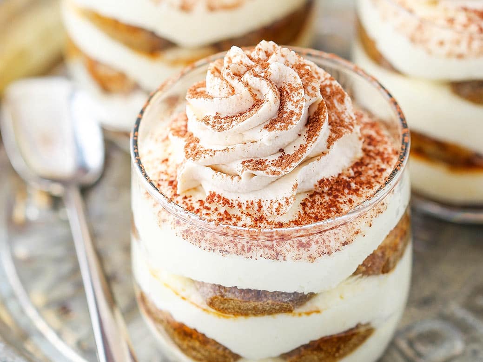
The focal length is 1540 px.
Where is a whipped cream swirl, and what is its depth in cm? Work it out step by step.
Pixel: (265, 130)
Edge pixels: (180, 162), (349, 100)
Span in pixels = √((349 − 180)² + (162 − 100)²) = 180 px
Real span ≈ 4.8 cm
Depth = focal length × real span ÷ span in pixels = 1540 × 4.8 ÷ 180 = 41.1 cm
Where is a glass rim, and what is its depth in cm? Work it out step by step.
Pixel: (275, 230)
Edge pixels: (132, 167), (408, 144)
Span in pixels = √((408 − 132)² + (167 − 144)²) = 277 px
Real span ≈ 7.2 cm
Depth = focal length × real span ÷ span in pixels = 1540 × 7.2 ÷ 277 = 40.0 cm
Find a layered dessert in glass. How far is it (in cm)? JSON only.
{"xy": [270, 225], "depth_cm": 39.6}
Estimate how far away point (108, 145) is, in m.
0.54
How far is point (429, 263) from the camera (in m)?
0.49
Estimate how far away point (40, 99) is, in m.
0.55
